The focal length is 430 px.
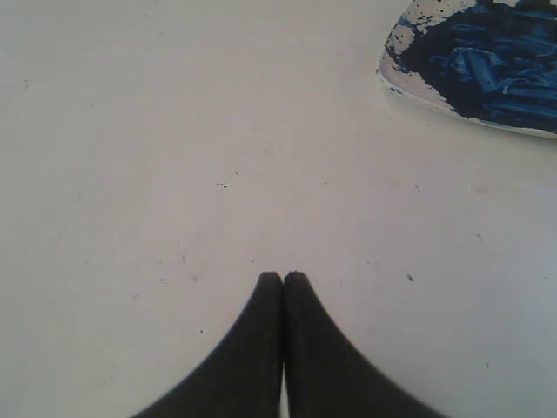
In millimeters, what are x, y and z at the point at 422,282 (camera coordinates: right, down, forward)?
(82, 52, 242)

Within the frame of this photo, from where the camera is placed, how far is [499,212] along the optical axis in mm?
278

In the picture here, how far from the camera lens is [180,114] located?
37.5 cm

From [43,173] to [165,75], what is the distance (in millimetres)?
157

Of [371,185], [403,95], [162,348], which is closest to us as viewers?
[162,348]

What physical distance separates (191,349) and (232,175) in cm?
13.3

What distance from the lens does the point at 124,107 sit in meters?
0.39

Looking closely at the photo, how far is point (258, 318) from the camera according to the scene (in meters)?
0.09

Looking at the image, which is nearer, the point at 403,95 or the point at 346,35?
the point at 403,95

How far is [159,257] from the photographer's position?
26.2 centimetres

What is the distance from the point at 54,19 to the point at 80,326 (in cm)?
44.9

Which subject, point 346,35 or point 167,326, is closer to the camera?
point 167,326

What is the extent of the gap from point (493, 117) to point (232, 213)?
0.726 ft

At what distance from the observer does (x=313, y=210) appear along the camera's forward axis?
286 millimetres

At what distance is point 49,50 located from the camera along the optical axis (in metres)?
0.47

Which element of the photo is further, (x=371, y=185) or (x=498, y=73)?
(x=498, y=73)

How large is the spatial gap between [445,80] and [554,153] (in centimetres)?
11.2

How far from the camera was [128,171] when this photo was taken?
0.32 meters

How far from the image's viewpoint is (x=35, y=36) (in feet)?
1.65

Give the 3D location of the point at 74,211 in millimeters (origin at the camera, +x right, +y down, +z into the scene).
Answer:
(-138, 15, 294)

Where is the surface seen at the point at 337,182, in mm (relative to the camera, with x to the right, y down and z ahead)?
(43, -5, 304)

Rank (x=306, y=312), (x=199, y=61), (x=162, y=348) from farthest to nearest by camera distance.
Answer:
(x=199, y=61)
(x=162, y=348)
(x=306, y=312)

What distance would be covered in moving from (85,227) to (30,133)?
0.14m
